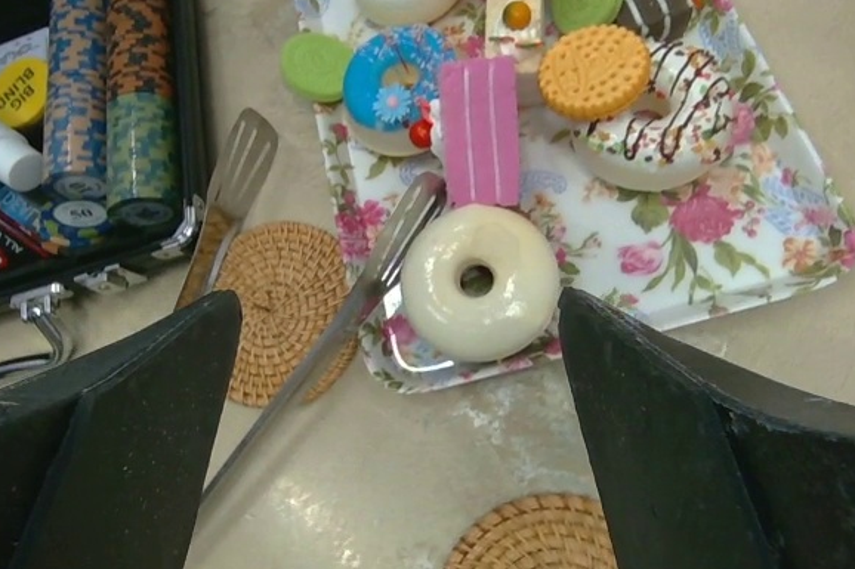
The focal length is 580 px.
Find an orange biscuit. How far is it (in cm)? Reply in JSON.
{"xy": [593, 73], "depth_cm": 25.0}
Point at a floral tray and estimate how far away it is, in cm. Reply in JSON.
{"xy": [762, 232], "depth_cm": 25.1}
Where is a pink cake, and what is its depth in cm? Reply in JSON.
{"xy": [475, 87], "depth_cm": 25.0}
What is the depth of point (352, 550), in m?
0.258
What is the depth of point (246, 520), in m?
0.275
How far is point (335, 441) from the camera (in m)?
0.276
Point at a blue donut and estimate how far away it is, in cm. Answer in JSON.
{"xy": [377, 107], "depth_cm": 28.3}
